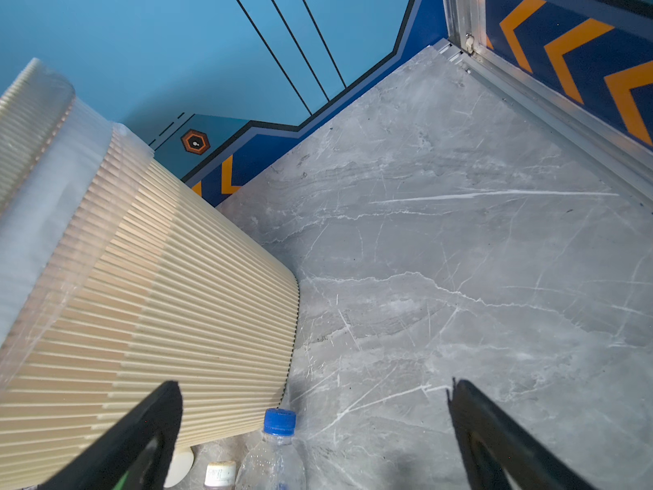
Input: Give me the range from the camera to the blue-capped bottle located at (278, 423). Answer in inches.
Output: Approximately 10.8 inches.
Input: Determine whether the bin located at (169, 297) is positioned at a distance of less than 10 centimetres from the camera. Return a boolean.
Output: False
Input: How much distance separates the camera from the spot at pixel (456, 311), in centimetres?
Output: Approximately 27.5 centimetres.
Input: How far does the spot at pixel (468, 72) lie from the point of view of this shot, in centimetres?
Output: Approximately 38.4 centimetres.
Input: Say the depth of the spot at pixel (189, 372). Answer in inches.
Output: Approximately 8.4 inches.
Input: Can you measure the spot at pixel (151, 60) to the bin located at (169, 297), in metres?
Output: Approximately 0.344 metres.
